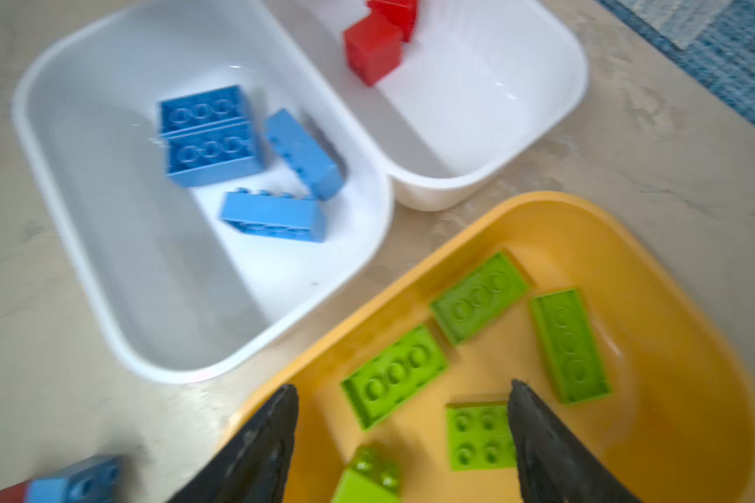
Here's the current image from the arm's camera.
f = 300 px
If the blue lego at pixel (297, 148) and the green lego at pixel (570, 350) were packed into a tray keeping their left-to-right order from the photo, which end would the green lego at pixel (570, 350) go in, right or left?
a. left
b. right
b. right
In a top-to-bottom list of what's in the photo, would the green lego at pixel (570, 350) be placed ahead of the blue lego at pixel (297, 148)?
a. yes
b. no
b. no
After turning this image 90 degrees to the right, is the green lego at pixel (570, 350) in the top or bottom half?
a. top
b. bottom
b. bottom
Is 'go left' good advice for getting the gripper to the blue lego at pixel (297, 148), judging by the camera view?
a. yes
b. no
a. yes
